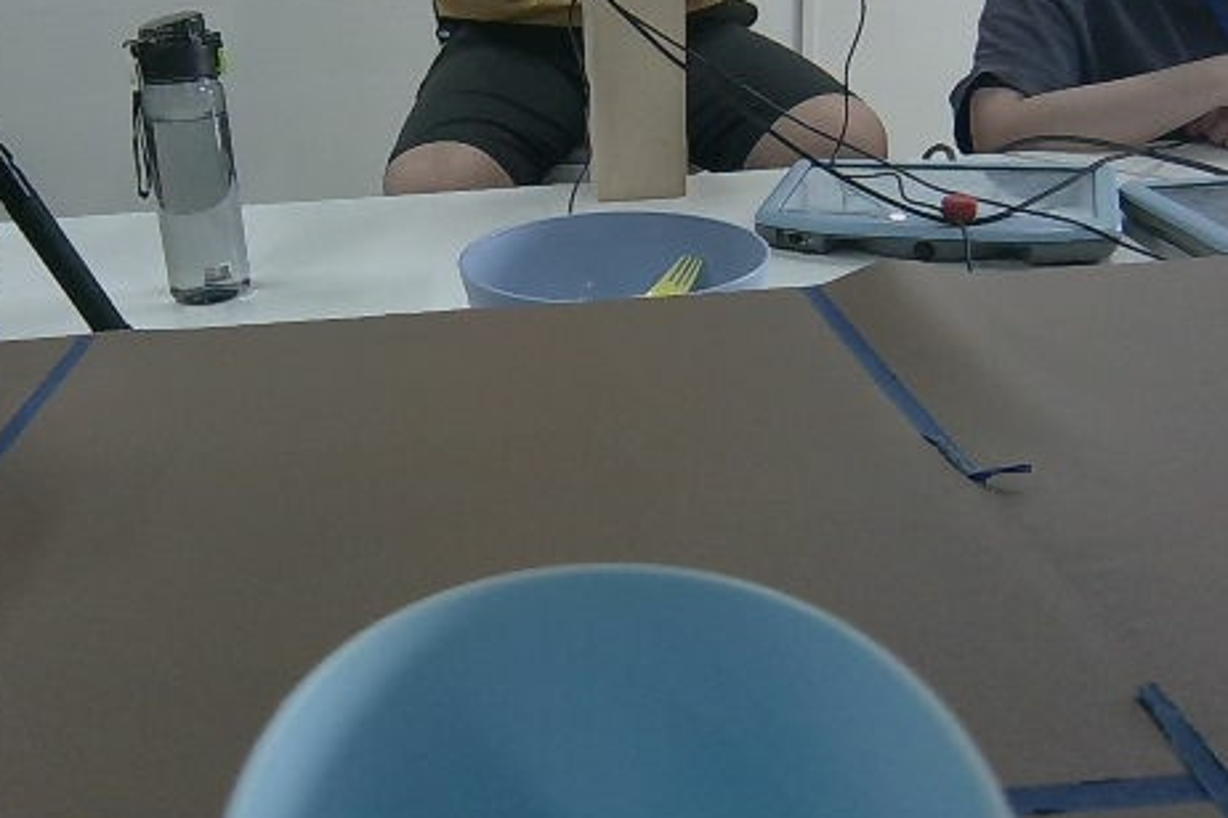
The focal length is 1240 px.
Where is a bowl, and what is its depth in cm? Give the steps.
Location: (599, 256)
Edges: (460, 265), (765, 243)
Apparent span = sqrt((765 - 460)^2 + (265 - 243)^2) = 306 px
Physical span ≈ 19.6 cm
Depth = focal length * physical span / apparent span = 1240 * 19.6 / 306 = 79.4 cm
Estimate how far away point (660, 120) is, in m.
1.239
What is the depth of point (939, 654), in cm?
37.2
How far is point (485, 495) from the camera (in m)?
0.484
